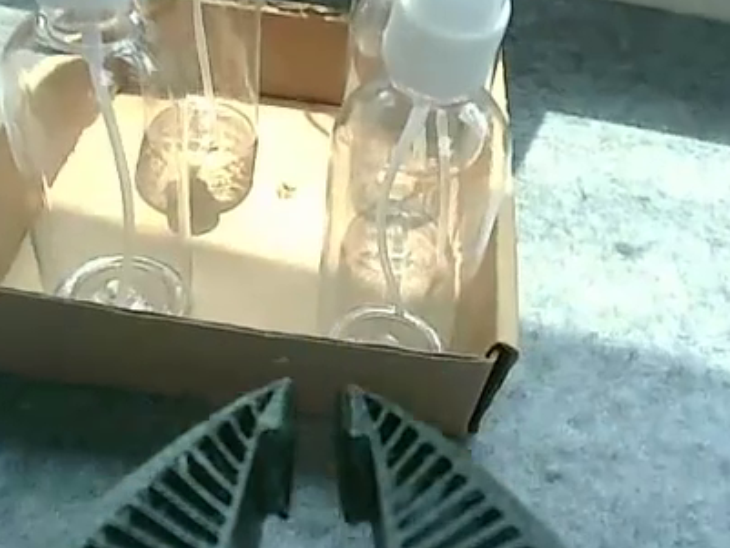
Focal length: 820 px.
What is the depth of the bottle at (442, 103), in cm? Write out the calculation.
Actual span ≈ 3.2 cm
Opposite edges: (356, 93), (501, 110)
Span in pixels = √((501 - 356)² + (110 - 93)²) = 146 px
Distance from the camera = focal length · actual span / span in pixels = 820 · 3.2 / 146 = 18.0 cm
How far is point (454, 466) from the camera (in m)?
0.105
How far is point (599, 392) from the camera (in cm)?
24.4
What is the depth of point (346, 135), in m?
0.188
